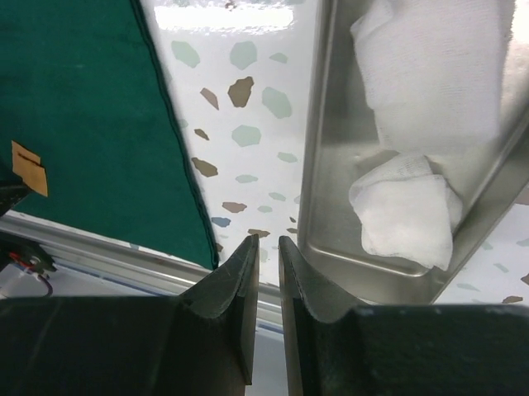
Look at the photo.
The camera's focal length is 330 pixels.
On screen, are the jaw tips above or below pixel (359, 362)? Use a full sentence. The jaw tips appear above pixel (359, 362) in the image.
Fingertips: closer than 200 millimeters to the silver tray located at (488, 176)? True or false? true
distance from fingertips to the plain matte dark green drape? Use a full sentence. The plain matte dark green drape lies roughly 158 millimeters from the fingertips.
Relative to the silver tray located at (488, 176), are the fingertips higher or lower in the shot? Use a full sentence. The fingertips are lower in the shot.
